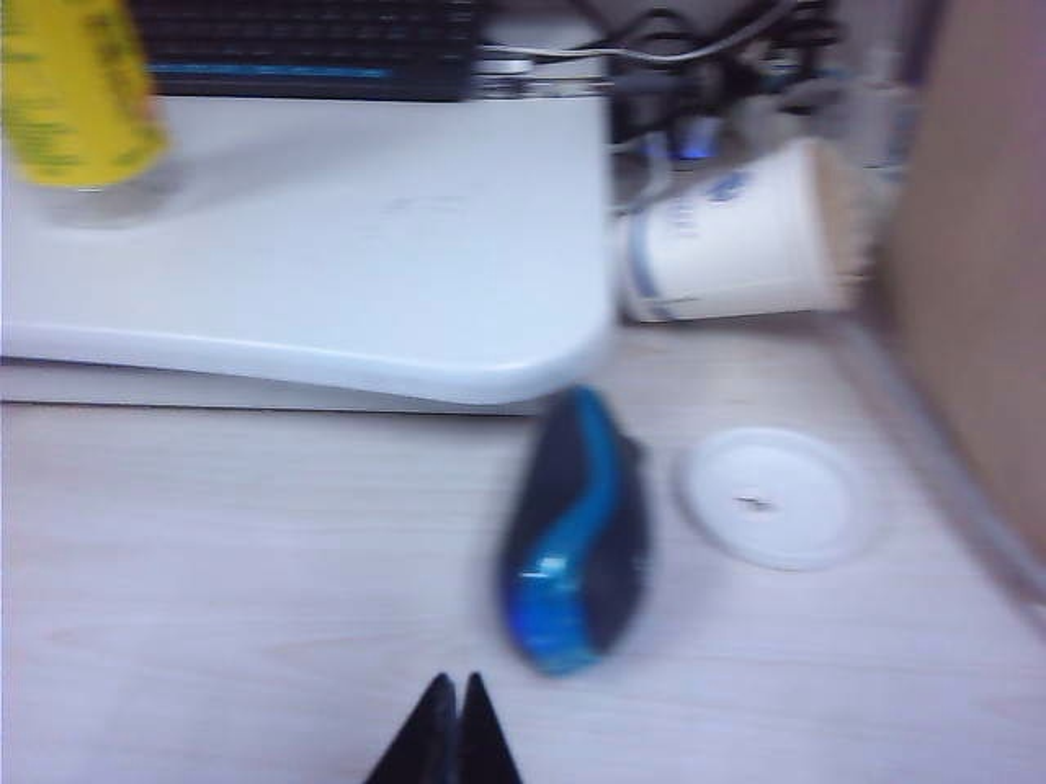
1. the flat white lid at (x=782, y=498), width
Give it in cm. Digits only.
7.0
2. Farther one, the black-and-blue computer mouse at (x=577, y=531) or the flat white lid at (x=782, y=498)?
flat white lid
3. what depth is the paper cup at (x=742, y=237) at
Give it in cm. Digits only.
30.8
